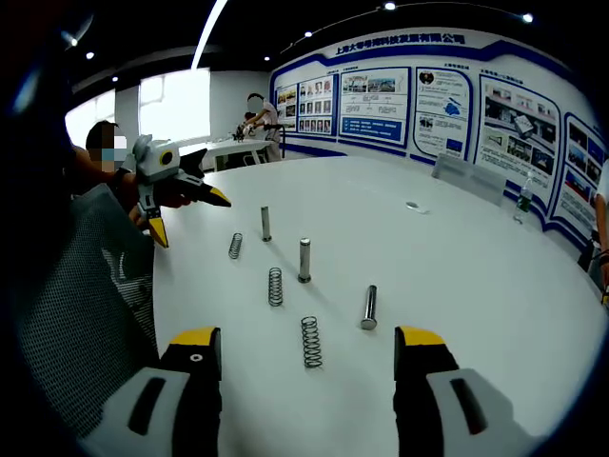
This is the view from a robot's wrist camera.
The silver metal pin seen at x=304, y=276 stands fifty-nine millimetres high.
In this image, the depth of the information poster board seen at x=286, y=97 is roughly three thousand four hundred forty-seven millimetres.
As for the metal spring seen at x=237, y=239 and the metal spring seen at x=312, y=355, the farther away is the metal spring seen at x=237, y=239.
